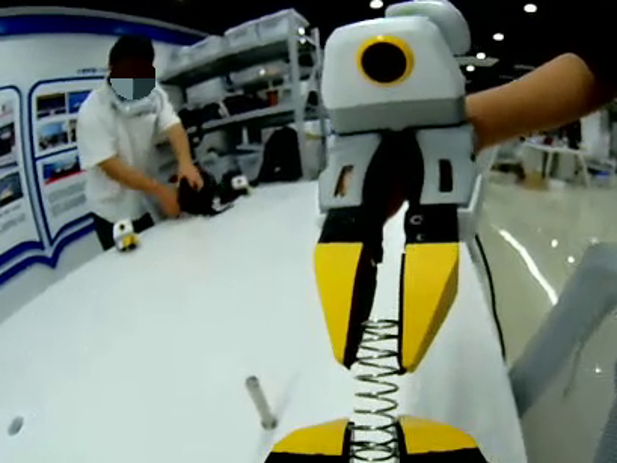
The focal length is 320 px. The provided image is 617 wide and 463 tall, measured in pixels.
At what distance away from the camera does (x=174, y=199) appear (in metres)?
1.266

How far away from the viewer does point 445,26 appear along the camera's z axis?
5.38 inches

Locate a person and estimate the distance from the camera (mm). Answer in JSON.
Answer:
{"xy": [136, 144], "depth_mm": 1252}

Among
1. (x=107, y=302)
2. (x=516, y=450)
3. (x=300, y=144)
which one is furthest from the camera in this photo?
(x=300, y=144)

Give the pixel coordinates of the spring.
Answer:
(377, 383)

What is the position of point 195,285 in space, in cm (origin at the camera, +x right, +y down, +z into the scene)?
(-22.6, 10.1, 59.9)

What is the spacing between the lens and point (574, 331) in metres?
0.199

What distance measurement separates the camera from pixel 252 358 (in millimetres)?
361

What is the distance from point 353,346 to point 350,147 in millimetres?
108

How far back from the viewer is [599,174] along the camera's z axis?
377.8 centimetres

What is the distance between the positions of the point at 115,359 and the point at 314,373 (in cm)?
30.9

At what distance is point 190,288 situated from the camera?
0.592 m

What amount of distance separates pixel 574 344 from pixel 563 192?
4.857 meters

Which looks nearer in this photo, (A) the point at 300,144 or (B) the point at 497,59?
(A) the point at 300,144

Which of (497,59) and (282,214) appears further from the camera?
(497,59)

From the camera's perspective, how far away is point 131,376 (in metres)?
0.348

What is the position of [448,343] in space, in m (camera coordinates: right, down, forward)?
(0.159, 0.127, 0.325)

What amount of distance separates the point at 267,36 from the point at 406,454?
2.647 metres

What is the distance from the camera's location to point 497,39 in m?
3.955
